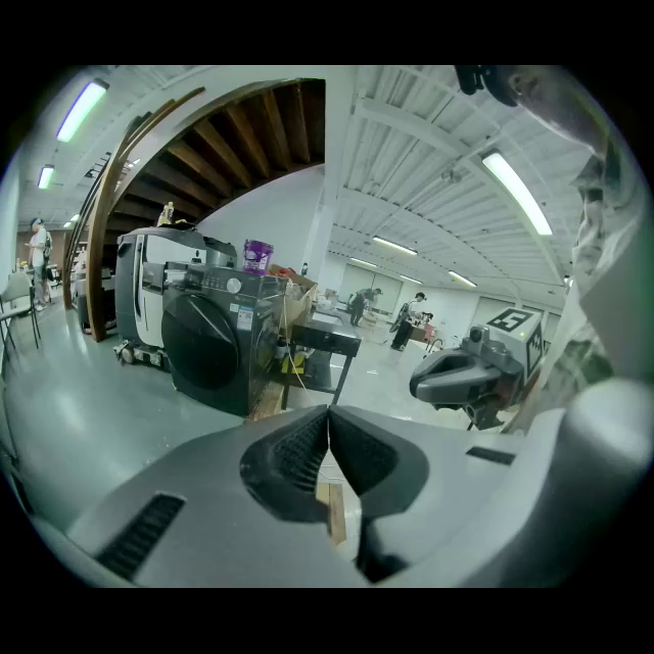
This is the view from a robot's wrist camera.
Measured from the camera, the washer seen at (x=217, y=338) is 653 millimetres away.
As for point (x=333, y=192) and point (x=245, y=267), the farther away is point (x=333, y=192).
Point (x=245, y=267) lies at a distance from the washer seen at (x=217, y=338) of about 424 millimetres.
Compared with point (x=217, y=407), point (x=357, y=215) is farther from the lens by 2361 millimetres.
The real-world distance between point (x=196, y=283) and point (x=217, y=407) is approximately 792 millimetres.
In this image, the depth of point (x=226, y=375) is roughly 721 millimetres.
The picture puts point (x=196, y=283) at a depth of 606 millimetres.
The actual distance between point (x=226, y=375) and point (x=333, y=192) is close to 2931 millimetres.
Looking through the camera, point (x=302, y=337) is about 1188 millimetres away.
